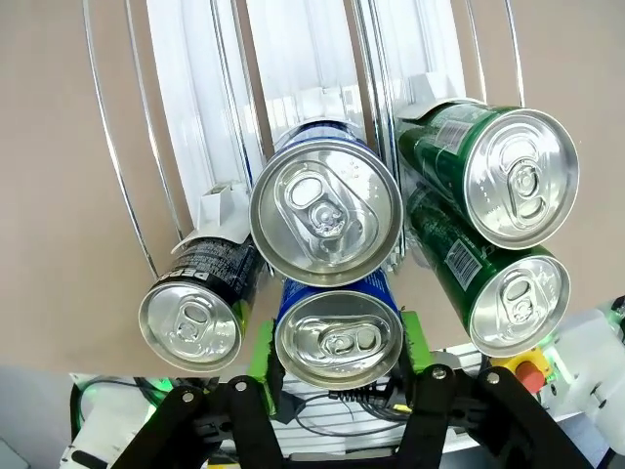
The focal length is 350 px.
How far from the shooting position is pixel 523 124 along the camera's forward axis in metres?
0.102

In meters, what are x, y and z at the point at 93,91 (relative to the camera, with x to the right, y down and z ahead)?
(-0.174, -0.118, 0.228)

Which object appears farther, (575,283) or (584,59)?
(575,283)

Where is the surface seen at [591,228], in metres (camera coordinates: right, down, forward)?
(0.264, -0.010, 0.262)

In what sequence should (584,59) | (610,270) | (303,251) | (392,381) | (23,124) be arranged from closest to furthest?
(303,251)
(584,59)
(23,124)
(610,270)
(392,381)

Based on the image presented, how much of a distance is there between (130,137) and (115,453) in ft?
1.539

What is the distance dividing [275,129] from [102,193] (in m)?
0.159

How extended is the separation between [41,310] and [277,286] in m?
0.283

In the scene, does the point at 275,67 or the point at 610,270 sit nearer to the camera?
the point at 275,67

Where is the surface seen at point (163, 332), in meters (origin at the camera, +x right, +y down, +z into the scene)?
(-0.072, 0.046, 0.159)

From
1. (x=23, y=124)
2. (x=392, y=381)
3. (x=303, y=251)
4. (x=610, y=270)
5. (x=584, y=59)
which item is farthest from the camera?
(x=392, y=381)

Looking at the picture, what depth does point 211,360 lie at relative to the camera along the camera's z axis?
0.535ft

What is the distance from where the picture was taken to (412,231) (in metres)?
0.231

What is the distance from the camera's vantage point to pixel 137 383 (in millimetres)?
510

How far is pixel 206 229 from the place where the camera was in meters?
0.204

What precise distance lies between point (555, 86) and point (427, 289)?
0.203m

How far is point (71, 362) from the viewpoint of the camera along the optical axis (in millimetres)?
342

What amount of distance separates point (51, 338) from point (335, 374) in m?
0.379

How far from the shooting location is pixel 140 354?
327 mm

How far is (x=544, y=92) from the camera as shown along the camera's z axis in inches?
8.67

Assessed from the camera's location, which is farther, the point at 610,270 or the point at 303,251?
the point at 610,270

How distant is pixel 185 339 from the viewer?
6.25 inches
